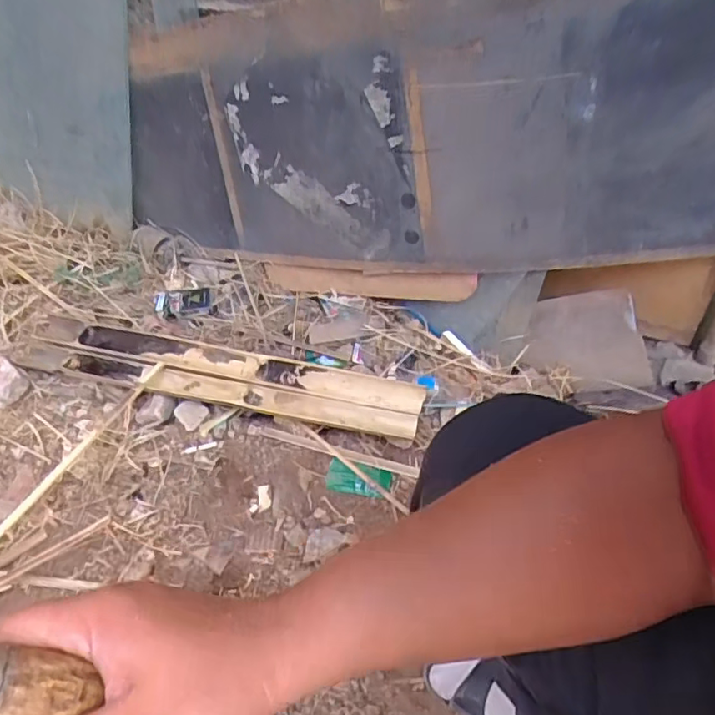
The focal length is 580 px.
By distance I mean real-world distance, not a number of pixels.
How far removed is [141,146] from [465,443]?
1.05 metres

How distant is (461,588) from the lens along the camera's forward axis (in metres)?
0.27

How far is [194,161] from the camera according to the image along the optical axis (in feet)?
3.78

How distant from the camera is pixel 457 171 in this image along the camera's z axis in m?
0.97

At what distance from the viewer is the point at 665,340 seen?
3.520 feet

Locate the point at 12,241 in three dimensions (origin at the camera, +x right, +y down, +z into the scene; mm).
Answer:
(-752, -253, 1280)

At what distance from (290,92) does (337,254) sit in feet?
0.93

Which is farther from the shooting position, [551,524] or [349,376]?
[349,376]

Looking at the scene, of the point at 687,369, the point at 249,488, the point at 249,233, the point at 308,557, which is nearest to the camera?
the point at 308,557

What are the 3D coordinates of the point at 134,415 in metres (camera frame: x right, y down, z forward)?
(-0.387, 0.100, 1.017)

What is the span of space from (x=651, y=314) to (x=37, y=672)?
1.05m

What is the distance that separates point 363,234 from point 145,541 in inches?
23.93

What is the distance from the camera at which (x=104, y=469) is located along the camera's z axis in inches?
36.91

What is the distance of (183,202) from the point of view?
4.045 ft

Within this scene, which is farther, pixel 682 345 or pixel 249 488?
pixel 682 345

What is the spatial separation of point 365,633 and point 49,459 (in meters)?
0.89

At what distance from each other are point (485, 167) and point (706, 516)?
0.78 meters

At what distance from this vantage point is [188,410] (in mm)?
1007

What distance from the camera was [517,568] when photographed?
271 millimetres

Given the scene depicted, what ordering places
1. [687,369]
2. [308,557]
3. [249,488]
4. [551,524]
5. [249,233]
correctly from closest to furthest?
1. [551,524]
2. [308,557]
3. [249,488]
4. [687,369]
5. [249,233]

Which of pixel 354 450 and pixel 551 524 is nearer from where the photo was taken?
pixel 551 524

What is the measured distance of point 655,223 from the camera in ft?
2.94

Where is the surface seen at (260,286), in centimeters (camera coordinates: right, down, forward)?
(-19.8, -14.5, 119.5)
